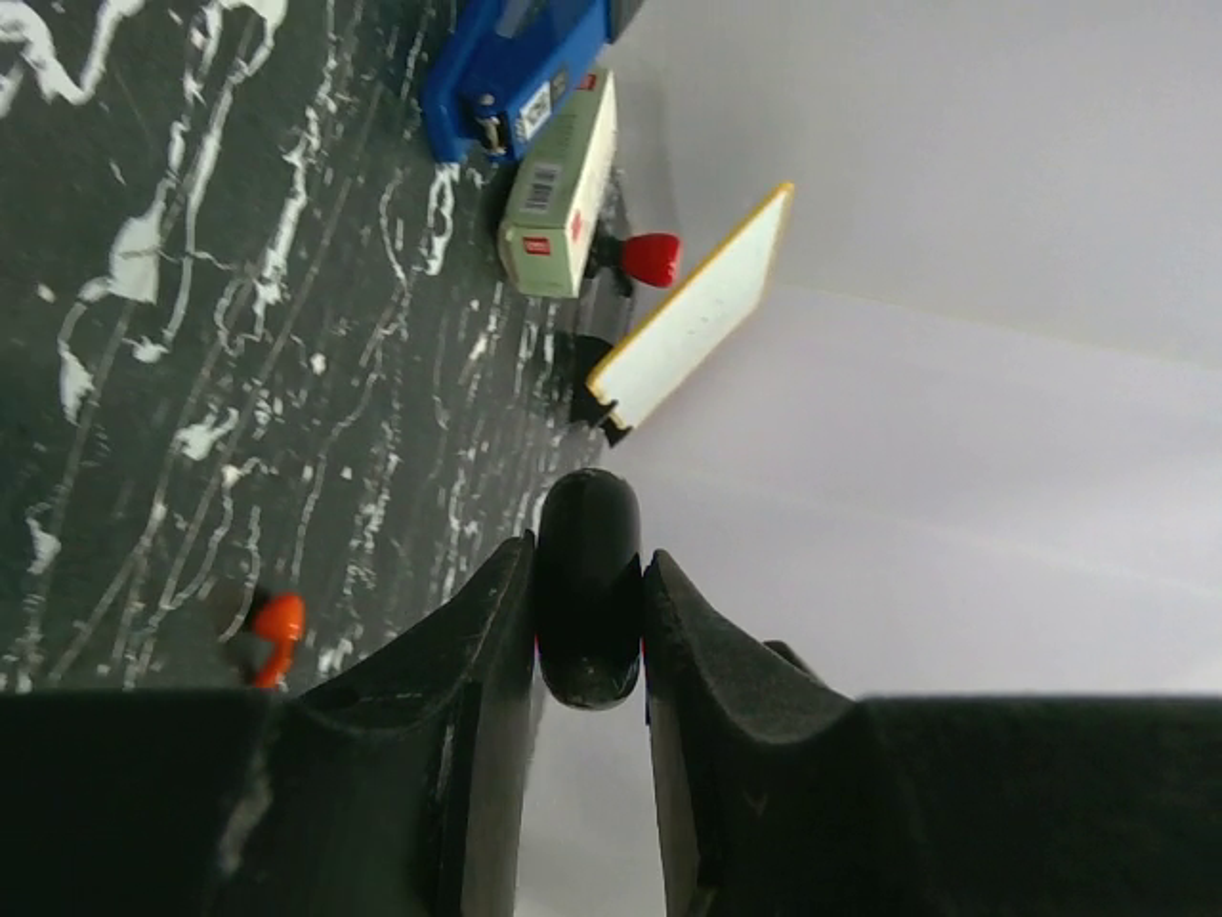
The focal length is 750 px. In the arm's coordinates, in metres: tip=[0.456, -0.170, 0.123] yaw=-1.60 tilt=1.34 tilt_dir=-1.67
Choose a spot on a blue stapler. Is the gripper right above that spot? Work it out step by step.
Blue stapler: pixel (506, 71)
Where the gripper would land: (115, 458)
Gap right in the picture ≈ 0.191 m
Gap up in the picture ≈ -0.002 m
Picture right, in the arm's axes = (cos(yaw), sin(yaw)) = (cos(-1.60), sin(-1.60)) = (-0.029, -1.000)
Picture up, in the arm's axes = (-sin(yaw), cos(yaw)) = (1.000, -0.029)
Move = gap right · picture right + gap up · picture up = 0.191 · (-0.029, -1.000) + (-0.002) · (1.000, -0.029) = (-0.008, -0.191) m
Goal = tip + move = (0.456, -0.170) + (-0.008, -0.191) = (0.448, -0.361) m
Length of the move = √((-0.008)² + (-0.191)²) = 0.191 m
Lined up (within 0.02 m)? 0.191 ≥ 0.02, so no
